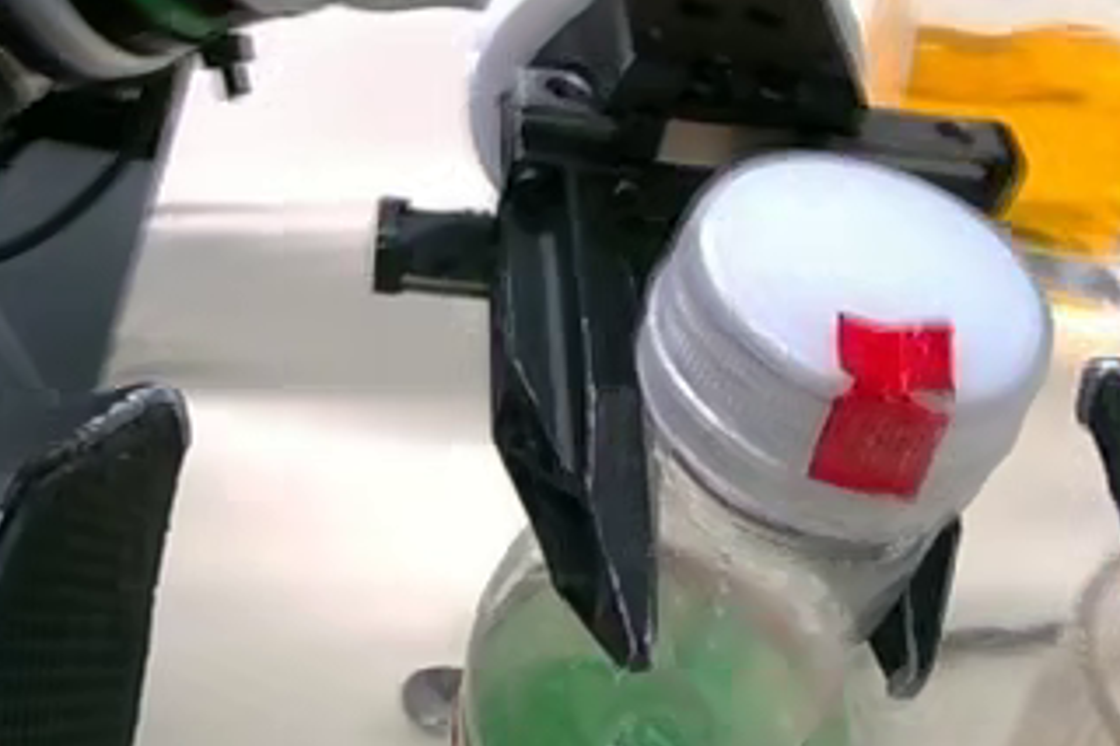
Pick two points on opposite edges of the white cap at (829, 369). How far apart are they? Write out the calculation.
True size ~ 3.7 cm
Opposite edges: (757, 516), (922, 184)
Apparent size = sqrt((922 - 757)**2 + (516 - 184)**2) = 371 px
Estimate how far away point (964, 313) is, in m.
0.12
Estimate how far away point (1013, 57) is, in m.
0.40
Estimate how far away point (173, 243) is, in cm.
42.4
